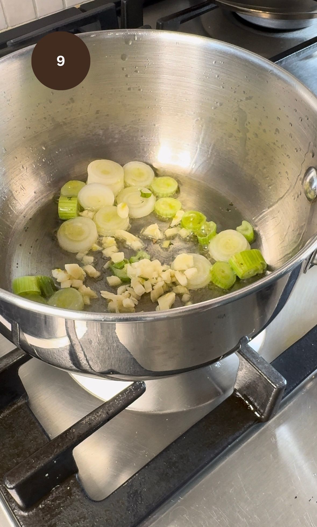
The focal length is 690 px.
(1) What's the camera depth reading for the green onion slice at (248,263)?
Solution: That's 41.5 cm.
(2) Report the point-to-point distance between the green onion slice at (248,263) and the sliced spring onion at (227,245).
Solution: About 2.3 cm apart.
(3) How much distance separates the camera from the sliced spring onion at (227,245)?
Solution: 43.2 cm, roughly.
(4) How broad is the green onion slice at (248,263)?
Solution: I'd estimate 2.2 cm.
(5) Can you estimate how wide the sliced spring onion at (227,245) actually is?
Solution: Approximately 2.4 cm.
